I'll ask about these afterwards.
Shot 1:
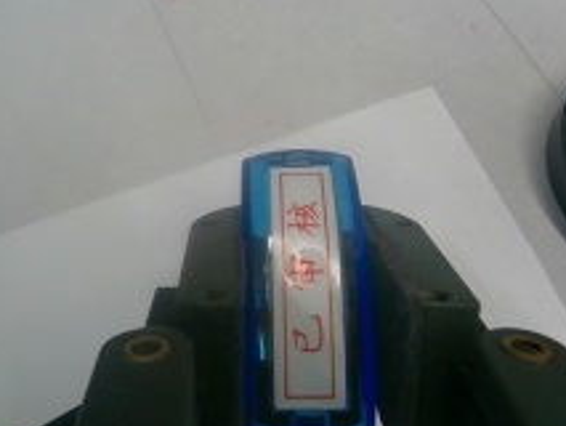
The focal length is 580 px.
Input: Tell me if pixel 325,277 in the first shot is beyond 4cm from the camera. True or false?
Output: true
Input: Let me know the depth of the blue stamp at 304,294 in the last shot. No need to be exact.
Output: approximately 8cm
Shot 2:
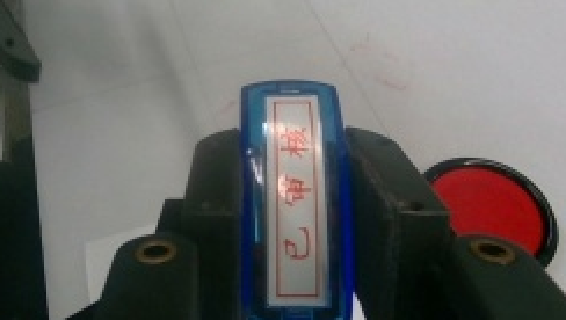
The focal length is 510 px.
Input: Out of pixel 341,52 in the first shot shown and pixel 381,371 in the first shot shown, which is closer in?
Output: pixel 381,371 in the first shot shown
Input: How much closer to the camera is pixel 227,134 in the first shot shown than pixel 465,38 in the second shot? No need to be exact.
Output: 18cm
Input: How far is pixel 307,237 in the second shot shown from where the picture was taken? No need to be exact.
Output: approximately 9cm
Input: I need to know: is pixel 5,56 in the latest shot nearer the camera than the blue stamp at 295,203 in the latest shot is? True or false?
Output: false
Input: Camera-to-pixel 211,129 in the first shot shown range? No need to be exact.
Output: approximately 16cm
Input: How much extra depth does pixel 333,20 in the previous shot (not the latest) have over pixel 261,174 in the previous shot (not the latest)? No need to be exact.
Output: approximately 8cm
